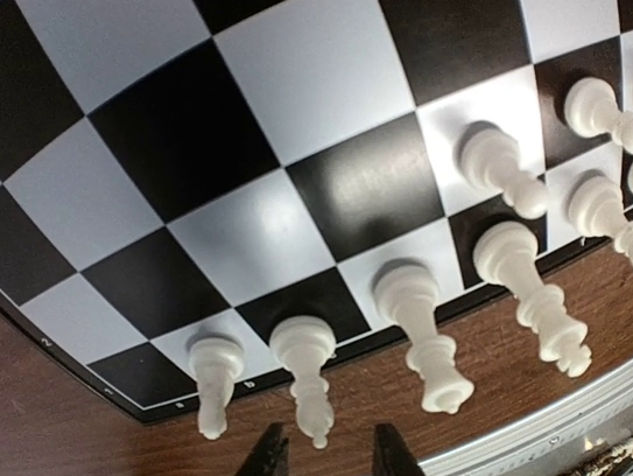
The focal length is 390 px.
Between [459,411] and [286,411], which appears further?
[459,411]

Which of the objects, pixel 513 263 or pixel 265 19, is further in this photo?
pixel 513 263

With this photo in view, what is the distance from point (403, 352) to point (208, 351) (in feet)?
0.284

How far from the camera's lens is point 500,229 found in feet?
0.331

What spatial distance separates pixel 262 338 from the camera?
0.383ft

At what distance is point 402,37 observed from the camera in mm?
71

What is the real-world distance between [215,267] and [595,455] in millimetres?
592

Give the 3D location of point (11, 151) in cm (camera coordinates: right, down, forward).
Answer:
(-7.1, -2.0, 7.1)

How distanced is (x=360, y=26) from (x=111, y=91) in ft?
0.169

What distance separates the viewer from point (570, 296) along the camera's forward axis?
0.159m

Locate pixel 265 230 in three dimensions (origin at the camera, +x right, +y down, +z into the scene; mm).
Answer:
(-12, -2, 94)

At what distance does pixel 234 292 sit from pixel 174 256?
19mm

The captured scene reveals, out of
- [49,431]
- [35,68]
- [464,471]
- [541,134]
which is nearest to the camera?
[35,68]

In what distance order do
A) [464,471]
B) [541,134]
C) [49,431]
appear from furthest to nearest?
[464,471] → [49,431] → [541,134]

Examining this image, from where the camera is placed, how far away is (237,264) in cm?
9.9

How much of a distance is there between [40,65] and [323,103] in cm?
6.1

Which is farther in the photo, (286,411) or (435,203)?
(286,411)

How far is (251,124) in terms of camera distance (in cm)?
7.8

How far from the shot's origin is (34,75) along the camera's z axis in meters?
0.063

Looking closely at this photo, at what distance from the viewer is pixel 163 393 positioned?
130 mm

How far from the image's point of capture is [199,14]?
6.3 centimetres

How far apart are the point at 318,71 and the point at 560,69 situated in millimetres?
59

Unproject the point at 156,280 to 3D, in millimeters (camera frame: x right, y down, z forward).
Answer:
(-42, 11, 98)
